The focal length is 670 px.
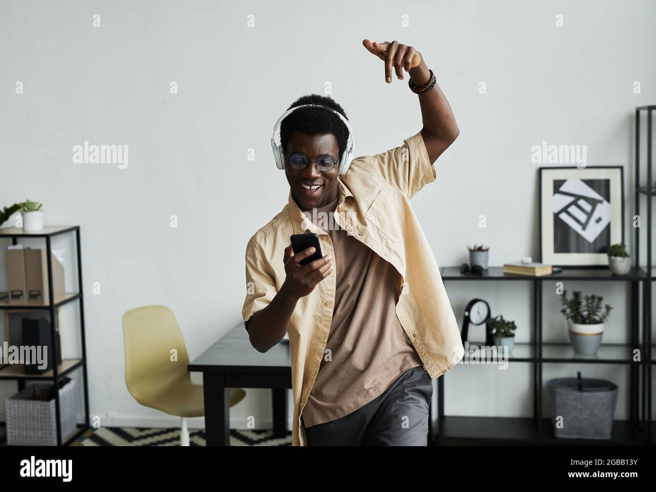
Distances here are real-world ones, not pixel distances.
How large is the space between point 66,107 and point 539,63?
247cm

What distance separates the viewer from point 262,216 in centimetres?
350

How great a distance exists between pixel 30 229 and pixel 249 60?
1.40m

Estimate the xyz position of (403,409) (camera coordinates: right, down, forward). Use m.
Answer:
(0.15, 0.32, 1.30)

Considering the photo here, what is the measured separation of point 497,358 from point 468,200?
0.80 meters

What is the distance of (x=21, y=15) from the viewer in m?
3.54

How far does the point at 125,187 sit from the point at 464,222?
5.92 ft

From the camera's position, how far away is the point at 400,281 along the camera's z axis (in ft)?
4.62

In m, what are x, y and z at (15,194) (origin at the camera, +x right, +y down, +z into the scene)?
(-1.72, -0.28, 3.65)

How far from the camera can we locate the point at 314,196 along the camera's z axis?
1.26 meters

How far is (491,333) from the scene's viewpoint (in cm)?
327

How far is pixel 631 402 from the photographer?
3383 mm

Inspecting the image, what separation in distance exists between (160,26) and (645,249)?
271 cm

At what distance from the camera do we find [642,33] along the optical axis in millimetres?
3213

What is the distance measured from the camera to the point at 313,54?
3.36m

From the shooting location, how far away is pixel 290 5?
335cm

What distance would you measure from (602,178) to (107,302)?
267 cm

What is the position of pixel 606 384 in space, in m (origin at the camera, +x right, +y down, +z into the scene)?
(1.38, 0.69, 3.30)
